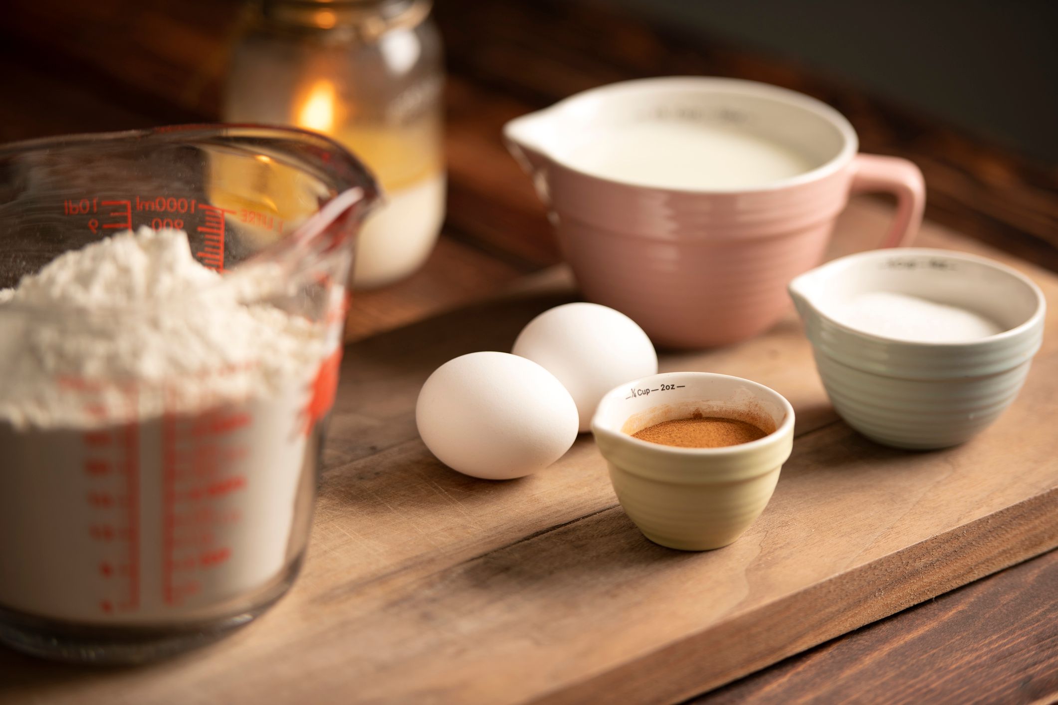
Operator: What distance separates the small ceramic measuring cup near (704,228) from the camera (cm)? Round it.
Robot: About 65 centimeters
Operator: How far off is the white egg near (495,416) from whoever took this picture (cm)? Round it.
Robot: About 58 centimeters
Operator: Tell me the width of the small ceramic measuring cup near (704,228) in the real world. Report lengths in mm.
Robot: About 102 millimeters
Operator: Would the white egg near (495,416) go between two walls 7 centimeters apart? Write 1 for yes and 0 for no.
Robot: 1
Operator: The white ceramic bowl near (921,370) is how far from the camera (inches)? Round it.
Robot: About 24 inches
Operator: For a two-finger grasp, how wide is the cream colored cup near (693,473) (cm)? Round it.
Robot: About 6 centimeters
